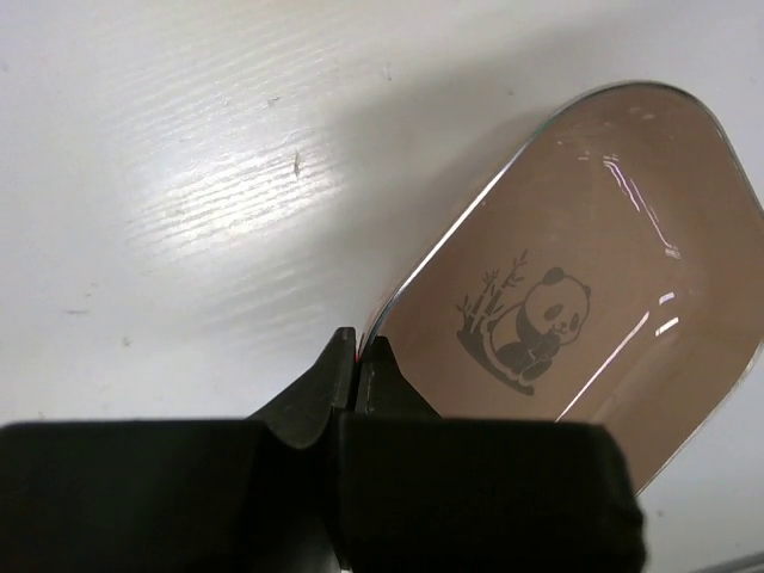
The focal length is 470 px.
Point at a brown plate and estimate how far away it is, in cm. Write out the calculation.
Pixel: (592, 291)
Endpoints: (488, 185), (725, 395)
Span in the image = √((725 − 488)² + (395 − 185)²) = 317 px
Actual span ≈ 12.9 cm
Depth = focal length × actual span ÷ span in the image = 470 × 12.9 ÷ 317 = 19.1 cm
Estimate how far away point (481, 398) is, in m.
0.195
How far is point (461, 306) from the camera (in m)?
0.186
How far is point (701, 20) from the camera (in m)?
0.179
